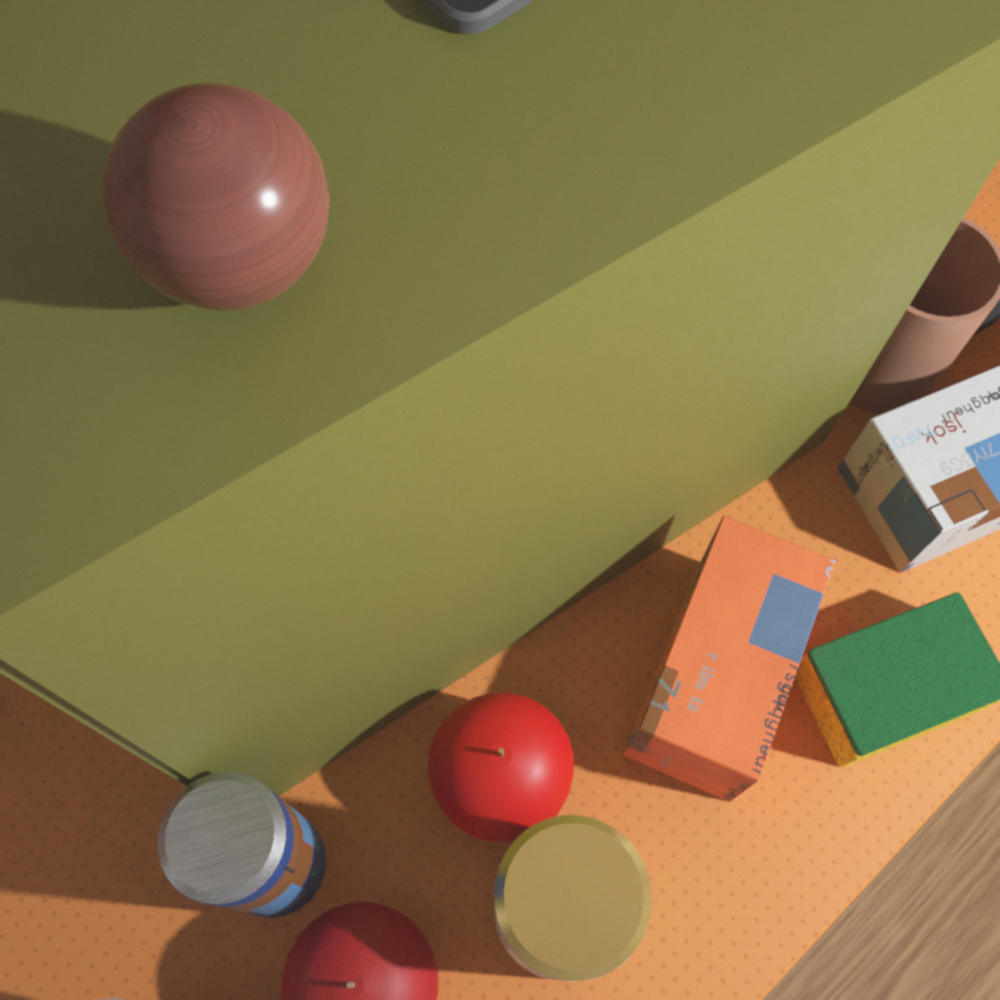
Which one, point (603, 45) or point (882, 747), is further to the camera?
point (882, 747)

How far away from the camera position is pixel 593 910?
0.477 meters

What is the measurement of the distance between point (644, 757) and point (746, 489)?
0.171 meters

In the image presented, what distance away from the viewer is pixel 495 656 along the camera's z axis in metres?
0.643

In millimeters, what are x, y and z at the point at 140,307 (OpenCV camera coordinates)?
(-99, -53, 320)

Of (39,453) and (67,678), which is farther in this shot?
(67,678)

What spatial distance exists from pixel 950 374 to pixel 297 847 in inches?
18.81

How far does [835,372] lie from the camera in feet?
1.881

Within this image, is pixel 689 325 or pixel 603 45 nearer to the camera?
pixel 603 45

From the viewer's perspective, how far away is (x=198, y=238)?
0.275 metres

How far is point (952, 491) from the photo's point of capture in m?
0.608

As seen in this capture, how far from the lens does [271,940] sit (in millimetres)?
586

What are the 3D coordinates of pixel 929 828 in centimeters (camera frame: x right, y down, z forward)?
(55.9, 42.7, 150.3)

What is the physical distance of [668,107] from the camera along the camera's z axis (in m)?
0.347

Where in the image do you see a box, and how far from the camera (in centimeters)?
[731,660], 56.7 centimeters

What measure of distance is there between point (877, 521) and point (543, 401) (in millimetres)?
351

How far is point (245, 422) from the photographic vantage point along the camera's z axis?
1.005 ft

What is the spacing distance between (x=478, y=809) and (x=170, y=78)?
355 millimetres

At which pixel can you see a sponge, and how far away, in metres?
(899, 678), 0.598 metres
